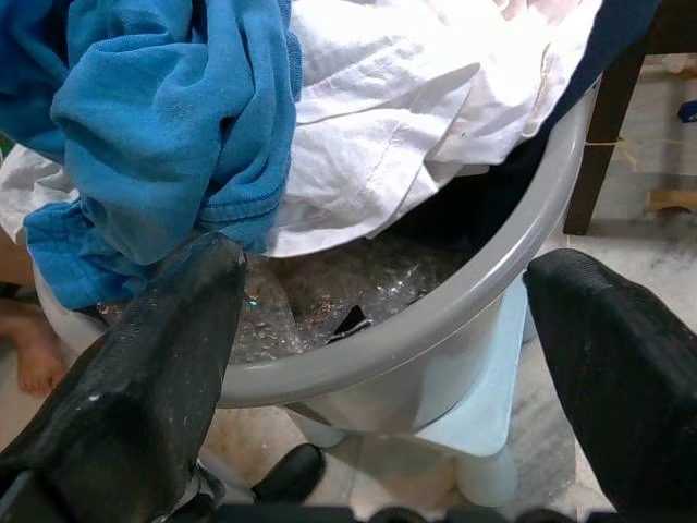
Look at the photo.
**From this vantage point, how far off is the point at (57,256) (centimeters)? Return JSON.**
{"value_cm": 20.1}

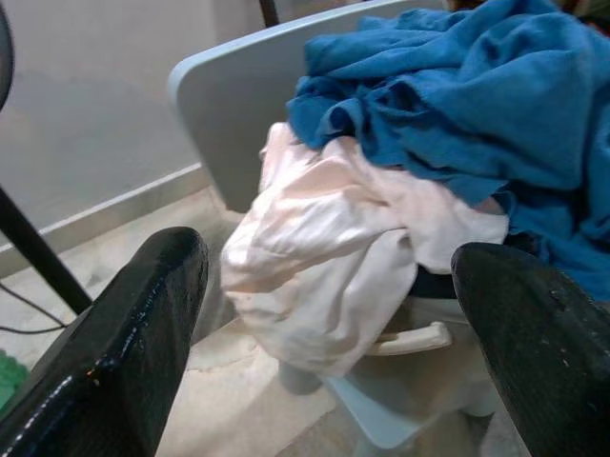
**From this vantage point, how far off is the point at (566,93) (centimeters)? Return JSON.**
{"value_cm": 17.5}

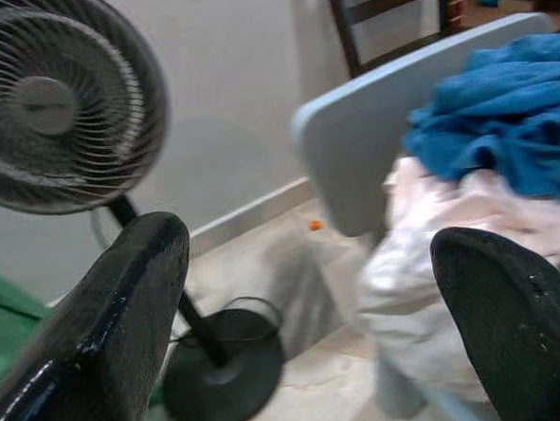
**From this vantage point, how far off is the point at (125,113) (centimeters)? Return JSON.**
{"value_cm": 46.1}

